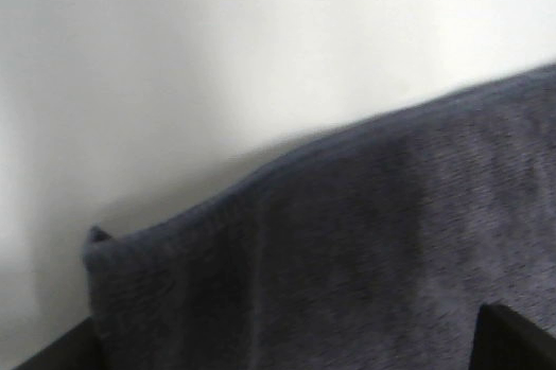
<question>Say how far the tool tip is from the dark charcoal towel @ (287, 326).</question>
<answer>1.6 centimeters</answer>
